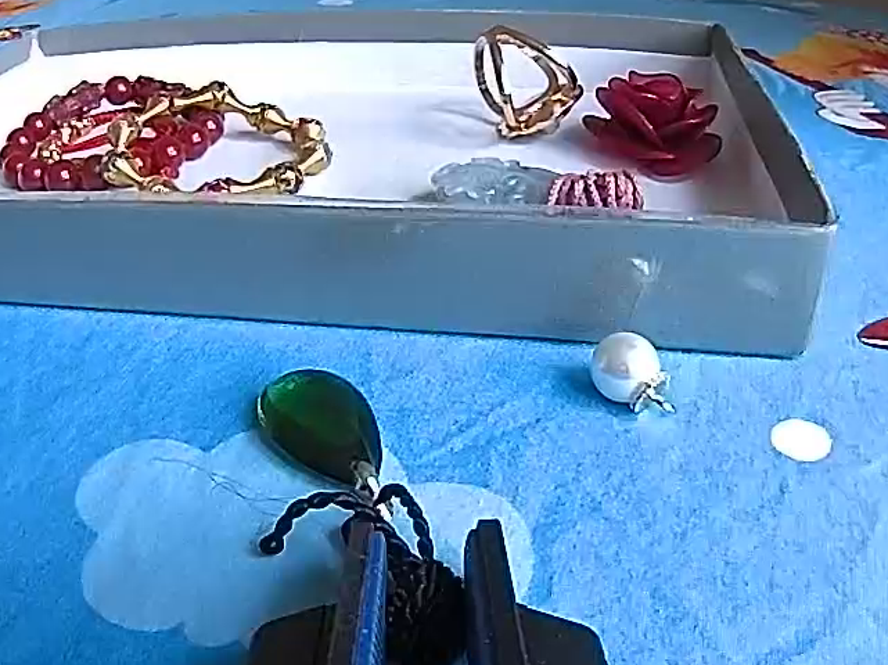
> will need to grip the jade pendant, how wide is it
1.9 cm
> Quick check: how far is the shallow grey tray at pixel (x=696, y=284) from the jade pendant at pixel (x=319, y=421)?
8.0 cm
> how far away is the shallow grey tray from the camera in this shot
16.8 cm
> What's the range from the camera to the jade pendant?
15.6 cm
